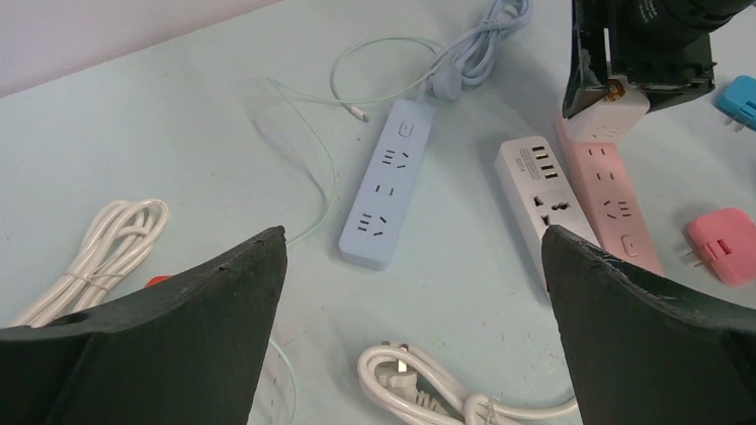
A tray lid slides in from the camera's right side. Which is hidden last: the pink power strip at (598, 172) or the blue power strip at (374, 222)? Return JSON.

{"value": "the blue power strip"}

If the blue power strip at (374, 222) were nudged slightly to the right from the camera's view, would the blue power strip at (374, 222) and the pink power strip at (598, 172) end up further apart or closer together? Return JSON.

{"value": "closer together"}

